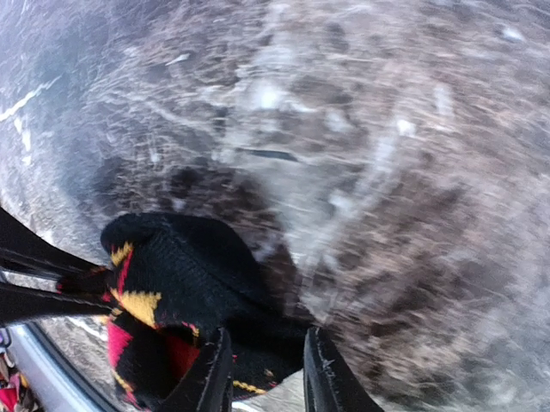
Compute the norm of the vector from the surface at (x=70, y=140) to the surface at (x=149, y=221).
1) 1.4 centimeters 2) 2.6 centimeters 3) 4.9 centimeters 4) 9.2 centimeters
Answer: 4) 9.2 centimeters
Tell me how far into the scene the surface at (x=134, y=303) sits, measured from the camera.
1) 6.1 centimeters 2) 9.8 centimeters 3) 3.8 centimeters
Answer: 2) 9.8 centimeters
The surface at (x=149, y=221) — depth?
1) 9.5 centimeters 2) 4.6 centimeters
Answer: 1) 9.5 centimeters
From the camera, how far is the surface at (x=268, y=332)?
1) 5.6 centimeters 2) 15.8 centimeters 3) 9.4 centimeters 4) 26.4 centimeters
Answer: 3) 9.4 centimeters
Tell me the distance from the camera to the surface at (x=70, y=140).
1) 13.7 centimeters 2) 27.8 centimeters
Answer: 1) 13.7 centimeters
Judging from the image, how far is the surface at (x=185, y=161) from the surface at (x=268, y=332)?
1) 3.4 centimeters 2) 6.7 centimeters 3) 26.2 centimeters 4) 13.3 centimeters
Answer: 2) 6.7 centimeters
